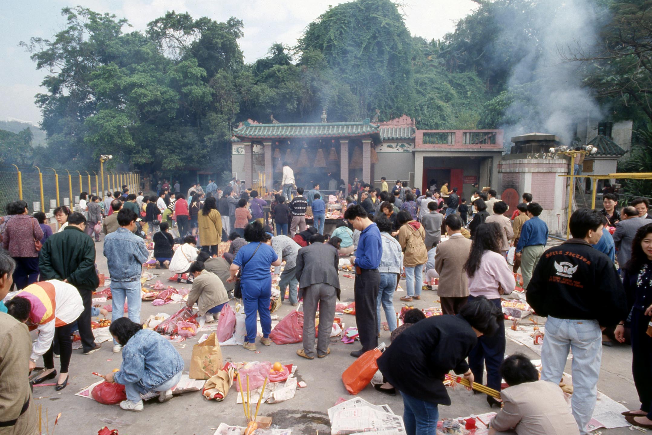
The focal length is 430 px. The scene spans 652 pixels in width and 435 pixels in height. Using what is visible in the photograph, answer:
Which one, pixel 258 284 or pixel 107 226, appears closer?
pixel 258 284

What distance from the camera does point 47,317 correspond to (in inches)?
152

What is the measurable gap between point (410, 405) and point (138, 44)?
99.2 feet

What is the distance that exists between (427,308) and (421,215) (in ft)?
14.2

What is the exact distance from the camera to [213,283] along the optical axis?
5.99m

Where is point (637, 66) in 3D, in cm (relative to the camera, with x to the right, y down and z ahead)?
(1210, -585, 1657)

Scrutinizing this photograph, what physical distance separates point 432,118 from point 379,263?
2595 centimetres

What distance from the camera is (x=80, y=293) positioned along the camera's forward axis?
185 inches

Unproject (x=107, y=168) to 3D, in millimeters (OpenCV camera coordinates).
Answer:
(-12786, -2878, 25095)

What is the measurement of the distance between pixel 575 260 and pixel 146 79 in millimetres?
25822

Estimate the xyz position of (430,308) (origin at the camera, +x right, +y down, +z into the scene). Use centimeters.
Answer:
(161, 140, 656)

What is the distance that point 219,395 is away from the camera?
391cm

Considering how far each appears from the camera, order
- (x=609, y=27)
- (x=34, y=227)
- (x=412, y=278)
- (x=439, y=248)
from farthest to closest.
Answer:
1. (x=609, y=27)
2. (x=412, y=278)
3. (x=34, y=227)
4. (x=439, y=248)

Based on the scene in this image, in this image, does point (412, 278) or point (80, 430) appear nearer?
point (80, 430)

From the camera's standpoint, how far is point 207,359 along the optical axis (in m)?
4.24

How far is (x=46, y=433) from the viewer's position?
338 cm

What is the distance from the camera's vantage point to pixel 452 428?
3289 mm

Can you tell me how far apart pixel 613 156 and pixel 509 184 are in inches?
163

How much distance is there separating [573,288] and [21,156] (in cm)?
3055

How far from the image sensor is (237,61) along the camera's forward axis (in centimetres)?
2809

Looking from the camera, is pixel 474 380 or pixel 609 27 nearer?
pixel 474 380

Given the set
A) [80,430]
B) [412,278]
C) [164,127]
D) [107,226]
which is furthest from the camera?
[164,127]

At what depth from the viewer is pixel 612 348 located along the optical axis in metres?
4.92
